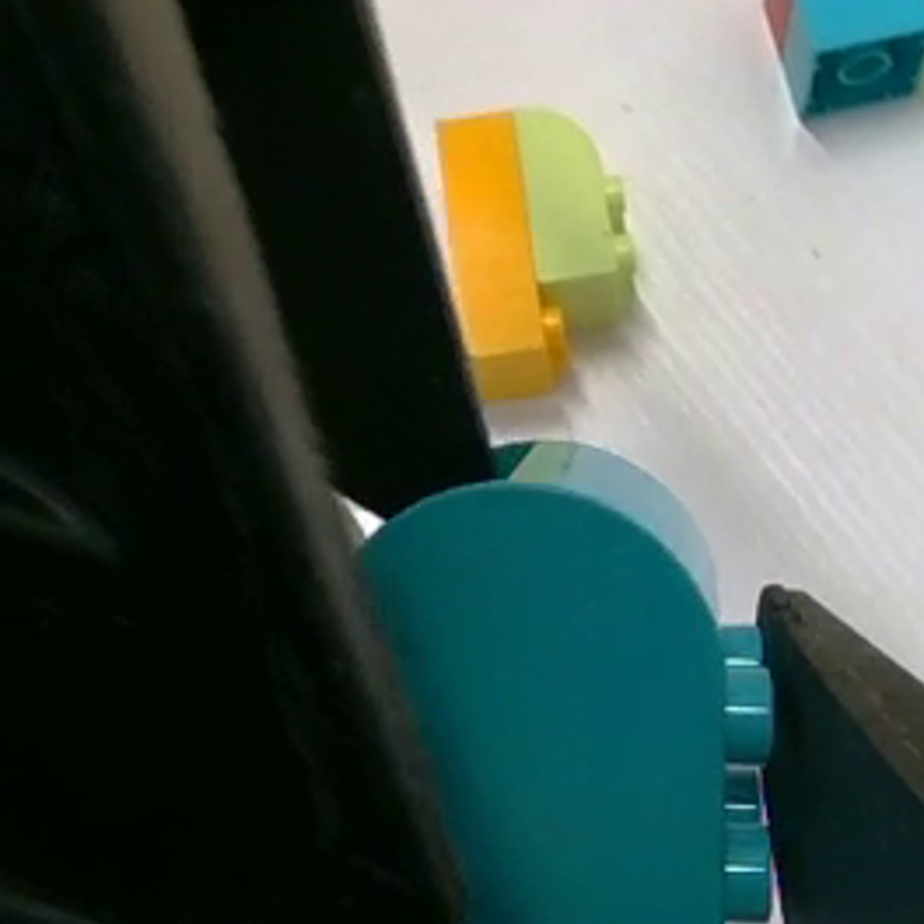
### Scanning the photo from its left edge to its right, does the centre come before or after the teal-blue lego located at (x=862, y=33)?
before

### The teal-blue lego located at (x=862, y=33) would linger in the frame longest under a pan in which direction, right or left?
right

